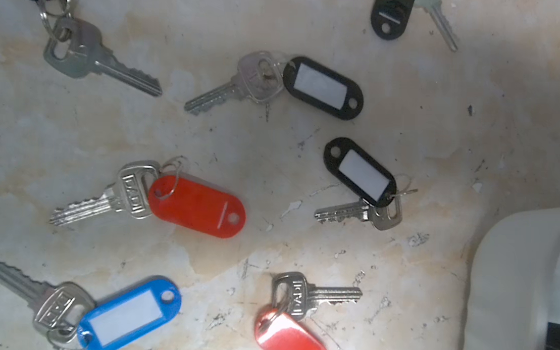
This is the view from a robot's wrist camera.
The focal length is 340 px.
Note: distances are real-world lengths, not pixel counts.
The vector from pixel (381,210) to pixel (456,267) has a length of 0.061 meters.
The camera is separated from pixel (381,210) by 0.193 meters.
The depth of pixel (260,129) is 0.191 meters.
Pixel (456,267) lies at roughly 0.196 meters from the camera.
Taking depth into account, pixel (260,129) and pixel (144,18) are 0.076 meters apart.
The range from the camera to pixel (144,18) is 0.189 meters.
